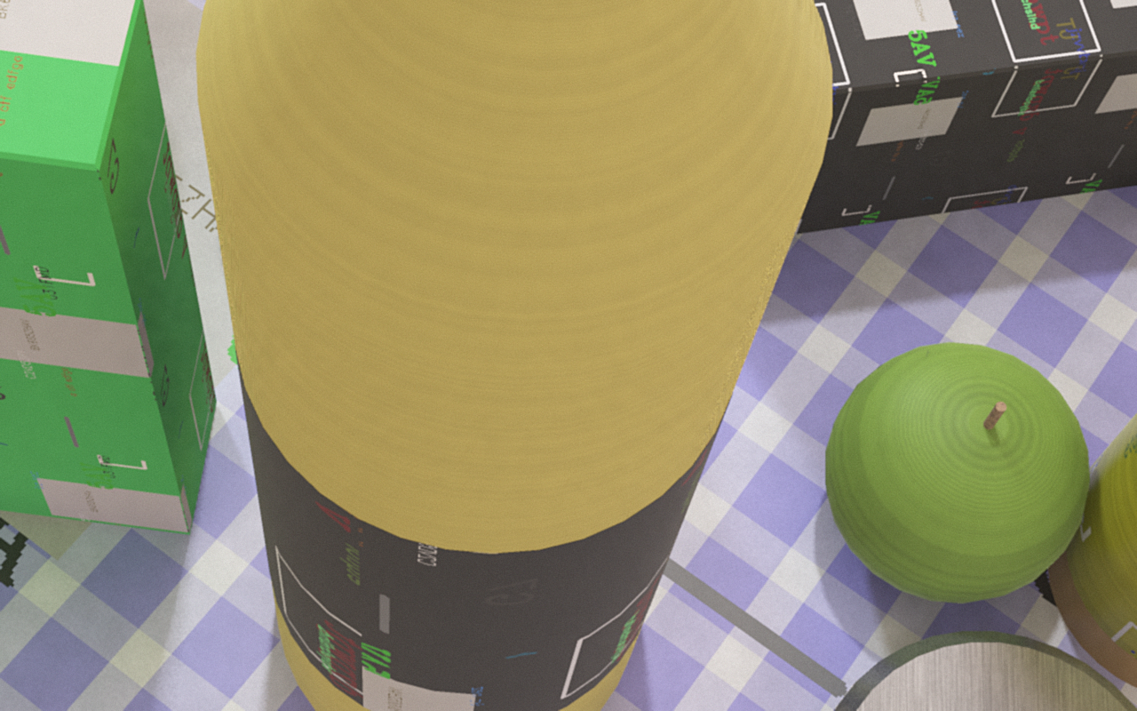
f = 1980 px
Q1. Can you tell me whether the surface at x=329, y=624 or the surface at x=1114, y=49 is closer to the camera?
A1. surface at x=329, y=624

Q2. What depth would a depth sensor at the camera report for the surface at x=738, y=391 (cm)? Leave out the unit.
A2. 51.3

Q3. The surface at x=816, y=169 vs the surface at x=941, y=39, which is nearer the lens?
A3. surface at x=816, y=169

Q4. Please give distance of the surface at x=1114, y=49 from the surface at x=579, y=617. [cm] Leave out the unit.
A4. 21.1

Q5. If you stretched a string from the surface at x=816, y=169 straight to the surface at x=941, y=39, how long would it be (cm)? Leave out the unit.
A5. 22.2

Q6. Quick one: depth of the surface at x=170, y=663 (cm)? Leave out the unit.
A6. 47.0

